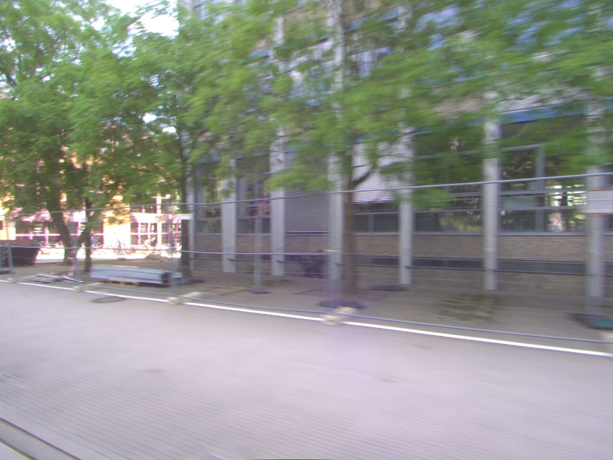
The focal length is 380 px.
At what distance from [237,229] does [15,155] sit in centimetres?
898

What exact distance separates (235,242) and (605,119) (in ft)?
48.0

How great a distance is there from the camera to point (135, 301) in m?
7.97

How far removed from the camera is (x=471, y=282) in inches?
503

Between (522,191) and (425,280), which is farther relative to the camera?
(425,280)

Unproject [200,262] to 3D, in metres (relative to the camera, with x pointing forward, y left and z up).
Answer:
(18.65, 5.35, -1.58)

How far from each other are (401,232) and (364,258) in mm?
1948

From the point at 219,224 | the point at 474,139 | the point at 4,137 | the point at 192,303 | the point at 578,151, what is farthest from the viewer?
the point at 219,224

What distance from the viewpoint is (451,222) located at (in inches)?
521

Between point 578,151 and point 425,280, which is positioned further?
point 425,280

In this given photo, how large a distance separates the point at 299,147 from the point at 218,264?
13227mm

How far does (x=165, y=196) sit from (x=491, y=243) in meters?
9.78

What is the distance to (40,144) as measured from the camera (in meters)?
11.8

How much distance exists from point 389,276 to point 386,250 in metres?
0.93

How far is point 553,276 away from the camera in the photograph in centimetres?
1173

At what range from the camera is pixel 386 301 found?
7.77 meters

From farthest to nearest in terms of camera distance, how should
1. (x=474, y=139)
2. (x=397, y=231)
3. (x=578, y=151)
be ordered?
(x=397, y=231), (x=474, y=139), (x=578, y=151)

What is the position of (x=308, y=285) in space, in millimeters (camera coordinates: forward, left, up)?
(10477, -49, -1490)

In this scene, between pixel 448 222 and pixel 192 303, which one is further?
pixel 448 222

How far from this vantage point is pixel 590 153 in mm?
5472

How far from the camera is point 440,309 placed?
698 cm

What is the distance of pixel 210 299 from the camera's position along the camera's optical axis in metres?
7.92

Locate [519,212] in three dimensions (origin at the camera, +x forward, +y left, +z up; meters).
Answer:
(12.27, -6.75, 0.51)
